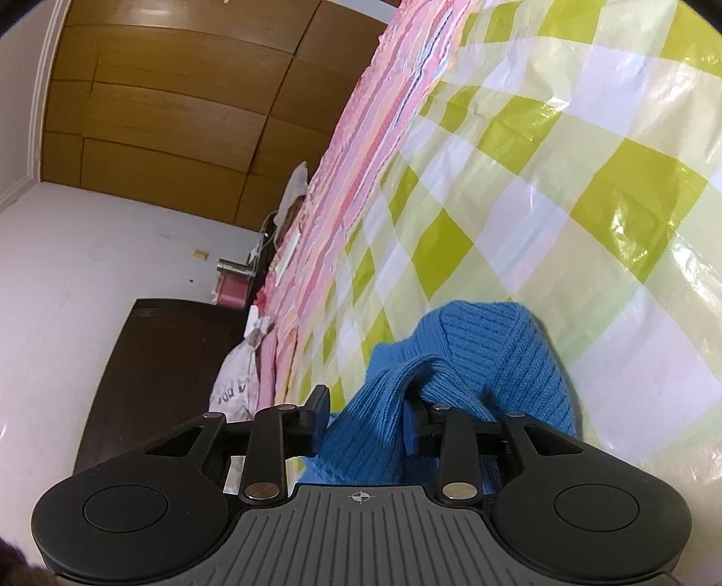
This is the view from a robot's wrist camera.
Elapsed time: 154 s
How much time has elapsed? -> 154 seconds
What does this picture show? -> A black gripper is closed on a piece of blue knit fabric lying on a bed-like surface with a checked cover.
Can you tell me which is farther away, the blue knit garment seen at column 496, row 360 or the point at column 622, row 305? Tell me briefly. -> The blue knit garment seen at column 496, row 360, I'd say.
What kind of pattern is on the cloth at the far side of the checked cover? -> It has pink stripes.
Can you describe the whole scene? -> The view is tilted, with a black two-jawed gripper at the bottom holding bunched blue knit fabric over a checked cover. Beyond it are a pink striped cloth and a few other items near the far edge. In the background there are brown panels, a pale floor or wall and a dark brown rectangular shape.
